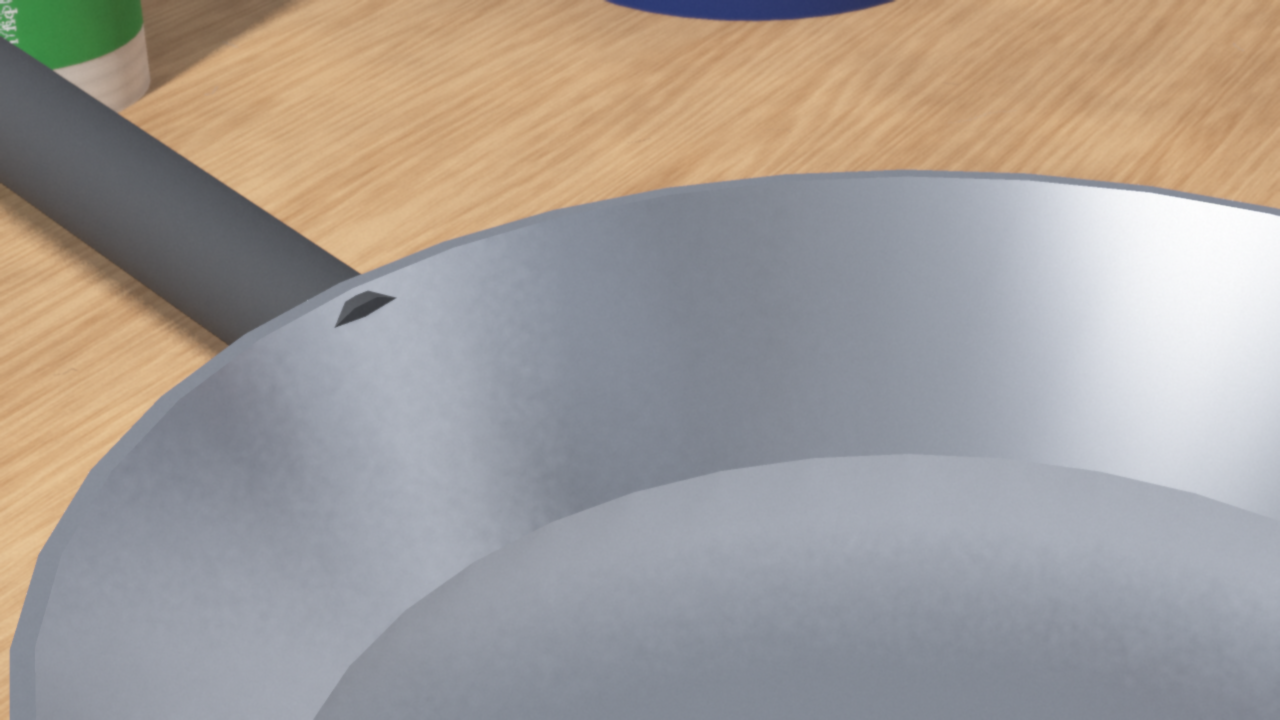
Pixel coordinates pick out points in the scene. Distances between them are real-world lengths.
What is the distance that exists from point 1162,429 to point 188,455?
0.161 meters

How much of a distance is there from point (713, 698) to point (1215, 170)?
0.224m

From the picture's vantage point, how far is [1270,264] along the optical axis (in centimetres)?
38.0

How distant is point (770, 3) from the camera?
1.931 feet

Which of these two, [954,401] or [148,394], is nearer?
[954,401]

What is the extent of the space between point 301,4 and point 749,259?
25.1 centimetres

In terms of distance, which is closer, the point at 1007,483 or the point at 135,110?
the point at 1007,483

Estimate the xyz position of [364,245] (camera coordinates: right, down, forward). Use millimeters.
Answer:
(-57, -24, 479)

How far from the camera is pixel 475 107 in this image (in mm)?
543

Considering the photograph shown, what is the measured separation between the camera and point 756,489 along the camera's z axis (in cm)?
38.6

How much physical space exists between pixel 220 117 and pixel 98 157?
15.4 centimetres

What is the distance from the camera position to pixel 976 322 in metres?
0.394

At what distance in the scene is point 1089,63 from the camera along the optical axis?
562 millimetres

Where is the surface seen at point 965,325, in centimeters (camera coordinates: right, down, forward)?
(5.6, -0.6, 39.5)

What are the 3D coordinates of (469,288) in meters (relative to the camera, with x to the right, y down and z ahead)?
(-0.028, -0.012, 0.375)

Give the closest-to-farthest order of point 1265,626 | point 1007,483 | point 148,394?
1. point 1265,626
2. point 1007,483
3. point 148,394

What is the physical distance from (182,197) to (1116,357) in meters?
0.158

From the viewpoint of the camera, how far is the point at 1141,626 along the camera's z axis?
0.350 m

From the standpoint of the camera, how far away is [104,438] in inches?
16.22

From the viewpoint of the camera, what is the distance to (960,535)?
37.3 centimetres

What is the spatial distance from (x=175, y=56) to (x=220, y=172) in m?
0.075

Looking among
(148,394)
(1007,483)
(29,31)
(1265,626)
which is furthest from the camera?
(29,31)
